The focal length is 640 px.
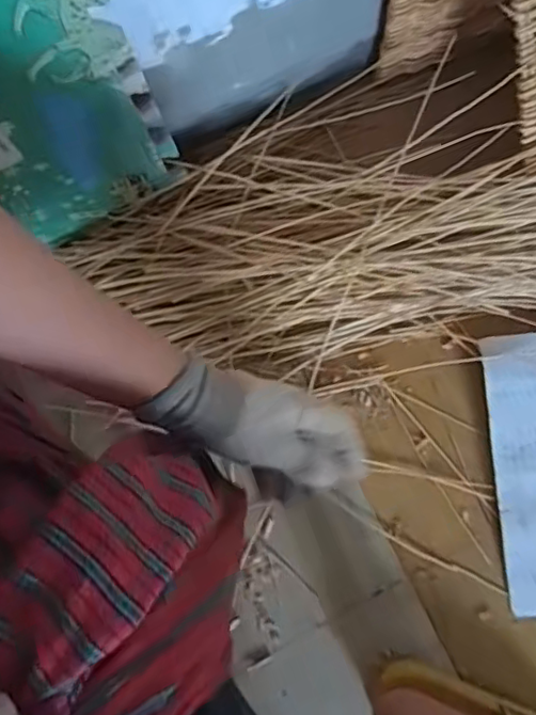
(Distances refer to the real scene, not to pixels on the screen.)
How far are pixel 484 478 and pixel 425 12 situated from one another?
55.6 cm

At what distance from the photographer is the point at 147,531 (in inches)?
14.33

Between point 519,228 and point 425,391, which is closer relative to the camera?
point 519,228

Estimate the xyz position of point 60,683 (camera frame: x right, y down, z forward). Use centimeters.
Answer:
(-9.7, 15.2, 32.7)

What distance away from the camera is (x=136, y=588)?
0.341 metres

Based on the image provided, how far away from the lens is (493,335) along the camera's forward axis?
762mm

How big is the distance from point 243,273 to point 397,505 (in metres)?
0.326

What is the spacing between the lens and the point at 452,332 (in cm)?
77.1

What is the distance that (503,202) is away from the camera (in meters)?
0.688

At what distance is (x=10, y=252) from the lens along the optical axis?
387 millimetres

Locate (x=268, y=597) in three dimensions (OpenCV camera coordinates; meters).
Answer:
(0.003, 0.266, 0.759)

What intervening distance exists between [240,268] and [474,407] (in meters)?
0.322

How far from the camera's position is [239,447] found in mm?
435

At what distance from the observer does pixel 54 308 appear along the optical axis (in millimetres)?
404

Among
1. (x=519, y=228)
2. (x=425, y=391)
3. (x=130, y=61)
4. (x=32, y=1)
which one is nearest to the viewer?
(x=32, y=1)

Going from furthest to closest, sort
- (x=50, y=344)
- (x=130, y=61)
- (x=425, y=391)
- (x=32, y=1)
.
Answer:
1. (x=425, y=391)
2. (x=130, y=61)
3. (x=32, y=1)
4. (x=50, y=344)

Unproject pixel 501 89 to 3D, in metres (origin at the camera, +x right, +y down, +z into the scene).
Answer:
(0.252, -0.290, 0.645)

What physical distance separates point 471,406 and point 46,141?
55.9cm

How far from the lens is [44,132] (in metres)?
0.639

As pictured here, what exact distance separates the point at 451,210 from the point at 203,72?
0.322 m

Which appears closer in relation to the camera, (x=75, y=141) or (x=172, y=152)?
(x=75, y=141)

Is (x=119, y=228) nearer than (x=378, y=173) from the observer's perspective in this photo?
No

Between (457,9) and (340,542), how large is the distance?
653 millimetres
